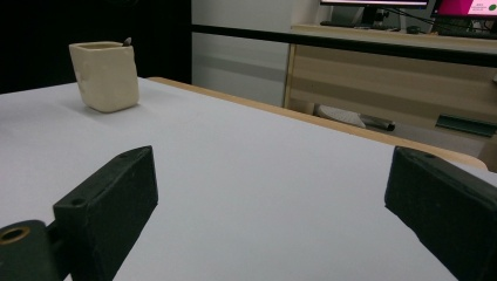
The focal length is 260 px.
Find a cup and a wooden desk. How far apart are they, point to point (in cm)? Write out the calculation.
Cup: at (104, 74), depth ≈ 41.1 cm
Wooden desk: at (399, 64), depth ≈ 119.9 cm
Offset in the image plane ≈ 98.0 cm
Depth offset = 119.9 - 41.1 = 78.8 cm
Straight-line distance = sqrt(offset in the image plane^2 + depth offset^2) = sqrt(98.0^2 + 78.8^2) = 125.8 cm
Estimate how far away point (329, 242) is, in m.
0.212
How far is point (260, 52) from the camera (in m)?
1.545
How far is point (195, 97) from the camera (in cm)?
54.9
